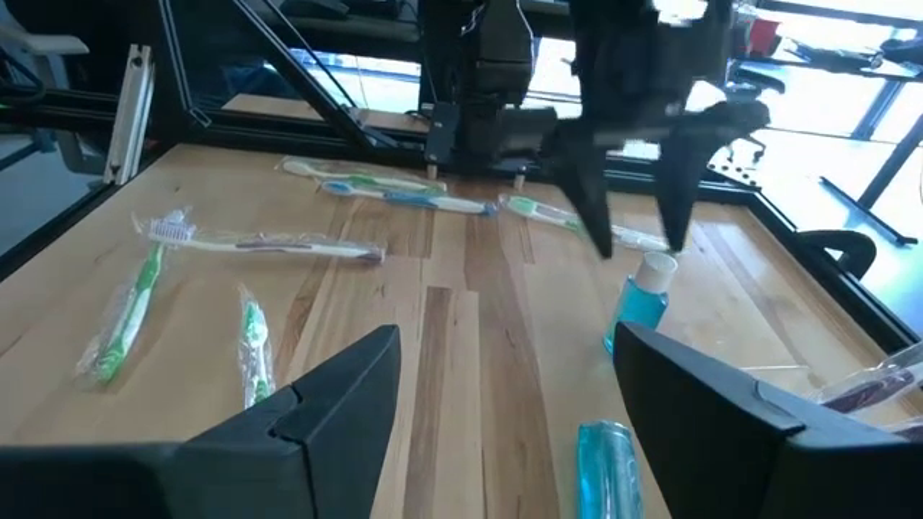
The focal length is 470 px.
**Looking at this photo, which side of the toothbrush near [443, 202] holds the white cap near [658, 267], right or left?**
right

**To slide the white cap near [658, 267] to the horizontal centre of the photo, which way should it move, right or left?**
left

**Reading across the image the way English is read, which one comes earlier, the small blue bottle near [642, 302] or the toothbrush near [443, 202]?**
the toothbrush

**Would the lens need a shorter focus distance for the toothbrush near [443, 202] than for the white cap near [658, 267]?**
no

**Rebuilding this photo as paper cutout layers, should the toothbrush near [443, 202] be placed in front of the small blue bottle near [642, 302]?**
no

